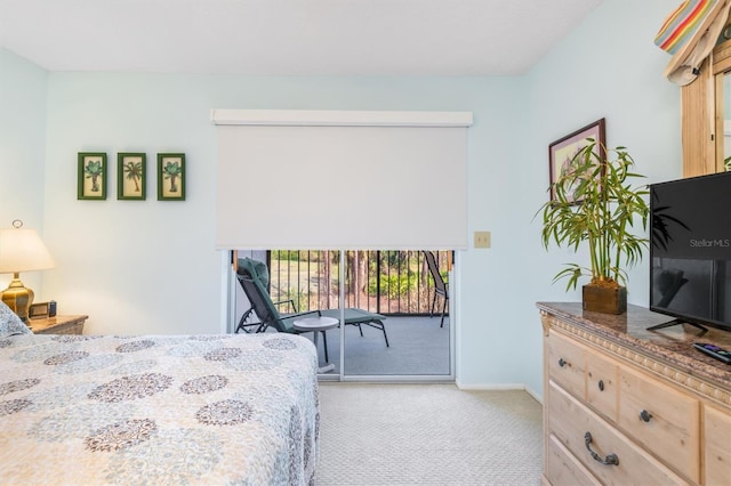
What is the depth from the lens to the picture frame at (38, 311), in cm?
256.4
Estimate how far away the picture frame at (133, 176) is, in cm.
282.4
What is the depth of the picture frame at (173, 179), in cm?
283.0
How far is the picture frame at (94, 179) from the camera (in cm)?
281.6
